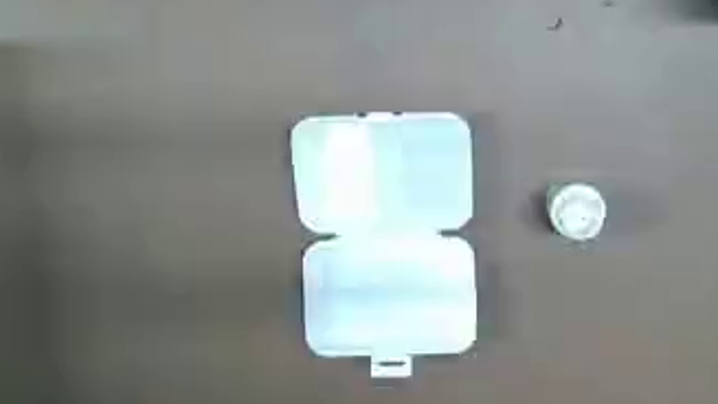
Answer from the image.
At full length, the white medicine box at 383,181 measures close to 16.3 cm.
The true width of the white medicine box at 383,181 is 10.0 cm.
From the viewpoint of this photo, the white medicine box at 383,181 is 52.9 cm away.
